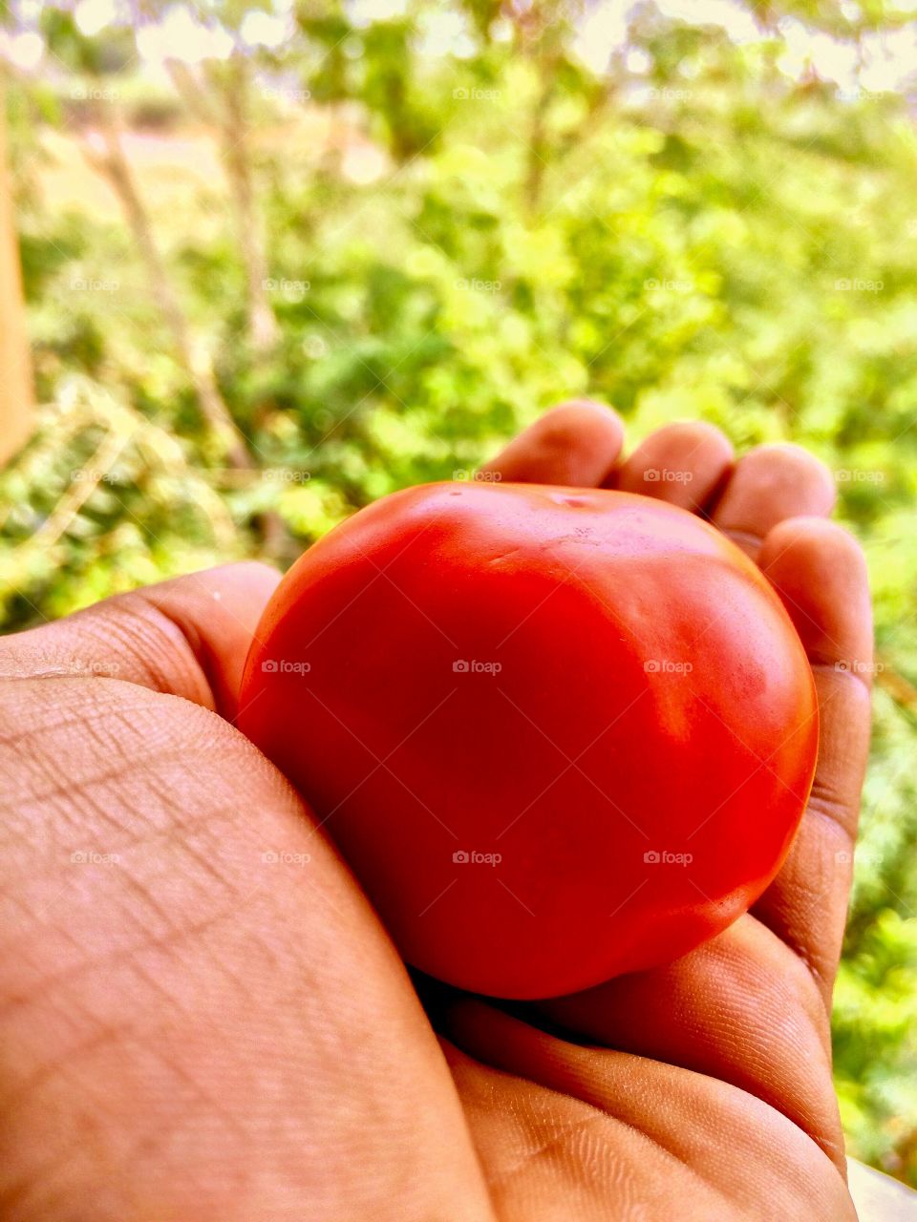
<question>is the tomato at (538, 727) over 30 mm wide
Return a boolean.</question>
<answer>true</answer>
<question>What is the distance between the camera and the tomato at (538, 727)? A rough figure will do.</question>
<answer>184 mm</answer>
